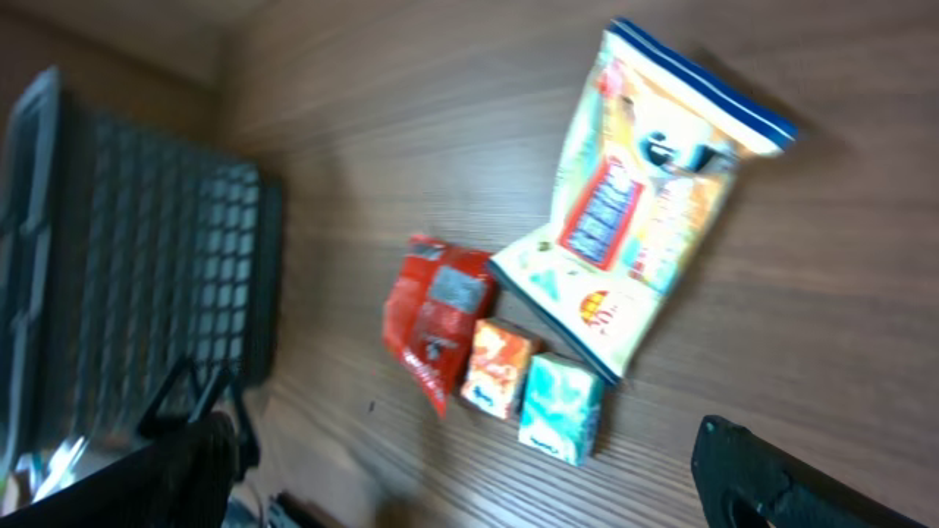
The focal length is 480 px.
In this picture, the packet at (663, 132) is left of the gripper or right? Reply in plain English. Right, judging by the image.
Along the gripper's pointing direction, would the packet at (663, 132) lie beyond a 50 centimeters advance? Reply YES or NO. NO
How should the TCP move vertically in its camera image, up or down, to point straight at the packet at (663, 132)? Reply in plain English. I'd say up.
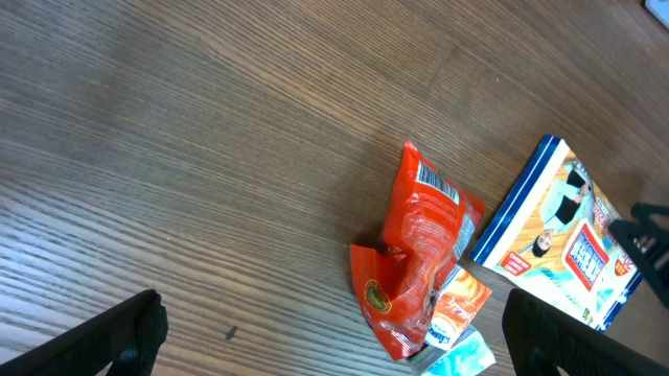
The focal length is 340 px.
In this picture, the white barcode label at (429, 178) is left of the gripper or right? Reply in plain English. Right, judging by the image.
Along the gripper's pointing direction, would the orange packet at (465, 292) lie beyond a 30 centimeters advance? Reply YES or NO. NO
